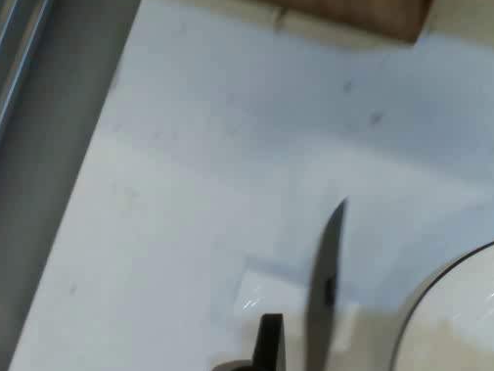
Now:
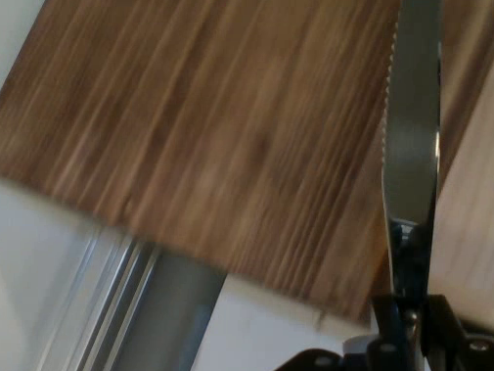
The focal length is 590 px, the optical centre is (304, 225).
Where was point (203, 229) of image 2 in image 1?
out of view
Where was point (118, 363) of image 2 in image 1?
[13, 95]
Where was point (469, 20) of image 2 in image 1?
out of view
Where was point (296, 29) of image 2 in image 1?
out of view
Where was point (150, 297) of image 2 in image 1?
[51, 12]
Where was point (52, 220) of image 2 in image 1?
out of view
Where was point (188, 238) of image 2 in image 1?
out of view
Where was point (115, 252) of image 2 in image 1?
out of view
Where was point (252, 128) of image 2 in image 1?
out of view
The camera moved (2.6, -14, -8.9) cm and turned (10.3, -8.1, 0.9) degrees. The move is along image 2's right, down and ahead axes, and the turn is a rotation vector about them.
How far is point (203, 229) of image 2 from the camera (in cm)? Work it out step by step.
Match in image 1: out of view, so can't triangulate
Depth by eye ≈ 40.7 cm
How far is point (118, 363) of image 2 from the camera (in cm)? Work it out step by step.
Match in image 1: (13, 95)
Lens distortion: small
Corrected for the turn = (13, 95) rotated by (-10.3, 8.1, -0.9) degrees = (115, 211)
Parallax in y = 211 - 363 = -152 px
Pixels from centre = 211 - 225 = -14 px
Depth = (focal length · move down - pixels from centre · move ahead) / parallax = (590 · (-14) - (-14) · (-8.9)) / (-152) = (-8260 - 124.6) / (-152) = -8384.6 / (-152) = 55.2 cm
